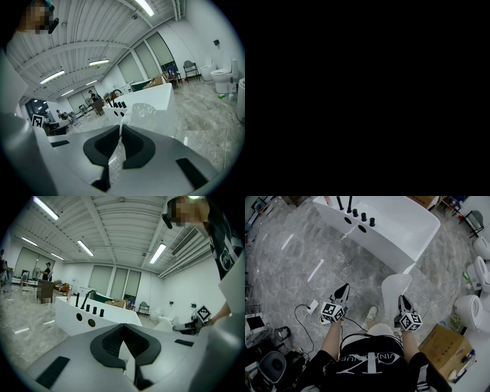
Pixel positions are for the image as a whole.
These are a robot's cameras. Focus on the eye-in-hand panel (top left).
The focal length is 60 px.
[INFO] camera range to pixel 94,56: 2.5 meters
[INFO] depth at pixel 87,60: 2.6 meters
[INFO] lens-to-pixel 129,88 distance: 3.9 meters
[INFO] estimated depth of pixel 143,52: 2.7 meters
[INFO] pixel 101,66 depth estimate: 3.8 meters
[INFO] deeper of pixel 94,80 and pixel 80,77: pixel 94,80
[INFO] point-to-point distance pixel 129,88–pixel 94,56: 2.9 meters
